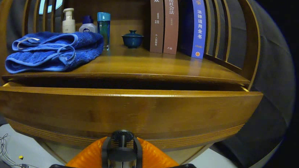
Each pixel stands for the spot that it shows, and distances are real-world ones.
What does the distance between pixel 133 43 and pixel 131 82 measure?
246mm

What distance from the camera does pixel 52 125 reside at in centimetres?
11.2

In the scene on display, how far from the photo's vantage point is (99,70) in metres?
0.150

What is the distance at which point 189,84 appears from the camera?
0.539 ft

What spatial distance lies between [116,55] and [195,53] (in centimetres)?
22.4

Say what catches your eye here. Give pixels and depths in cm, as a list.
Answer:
- countertop [143, 65]: 18.7 cm
- folded blue towel [55, 51]: 13.3 cm
- wooden drawer [124, 109]: 11.6 cm
- lidded teacup [132, 39]: 33.8 cm

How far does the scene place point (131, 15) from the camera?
402 mm

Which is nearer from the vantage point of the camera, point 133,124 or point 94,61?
point 133,124

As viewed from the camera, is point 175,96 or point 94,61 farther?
point 94,61

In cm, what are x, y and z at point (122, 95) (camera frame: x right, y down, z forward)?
(-2.5, 1.2, 10.9)

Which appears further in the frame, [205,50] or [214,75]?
[205,50]

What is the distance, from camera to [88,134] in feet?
0.415

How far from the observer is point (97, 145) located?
0.099 meters

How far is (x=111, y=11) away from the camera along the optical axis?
1.237 ft

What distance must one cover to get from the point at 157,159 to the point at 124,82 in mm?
109

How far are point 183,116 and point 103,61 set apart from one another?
162 millimetres

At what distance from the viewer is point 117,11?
0.382 meters

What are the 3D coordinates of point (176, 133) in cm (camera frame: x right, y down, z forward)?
(4.0, 7.6, 14.9)
